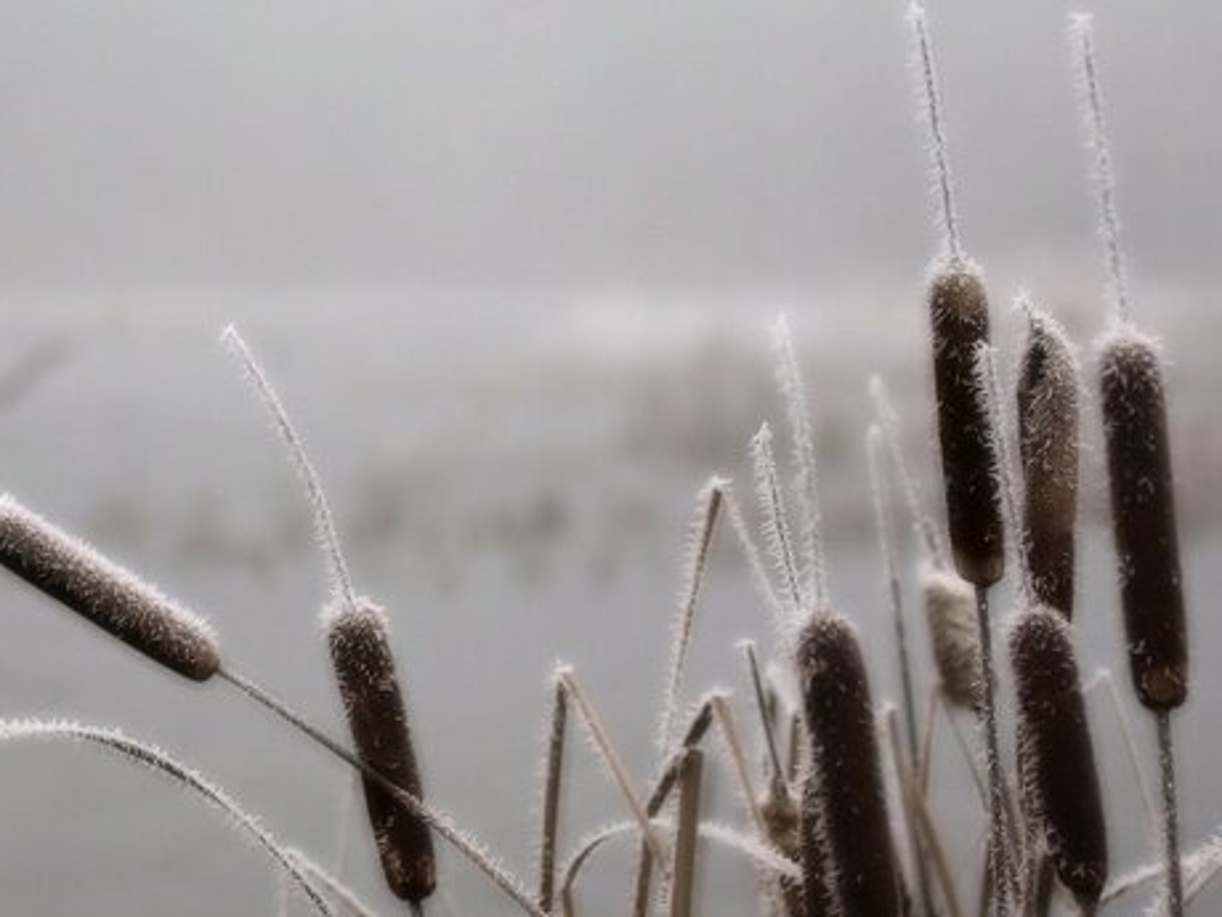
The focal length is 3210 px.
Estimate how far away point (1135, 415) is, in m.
1.311
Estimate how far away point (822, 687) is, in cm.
127.2
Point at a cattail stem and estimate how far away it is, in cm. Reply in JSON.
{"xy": [1101, 163], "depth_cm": 143.3}
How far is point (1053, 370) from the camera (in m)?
1.406
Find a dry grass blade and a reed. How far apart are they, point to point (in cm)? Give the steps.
Dry grass blade: at (692, 599), depth ≈ 161.7 cm
Reed: at (848, 780), depth ≈ 127.8 cm
Offset in the image plane ≈ 7.3 cm
Depth offset = 161.7 − 127.8 = 33.9 cm
Distance = √(offset in the image plane² + depth offset²) = √(7.3² + 33.9²) = 34.7 cm
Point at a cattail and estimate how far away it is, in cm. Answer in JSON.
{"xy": [54, 564], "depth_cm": 132.1}
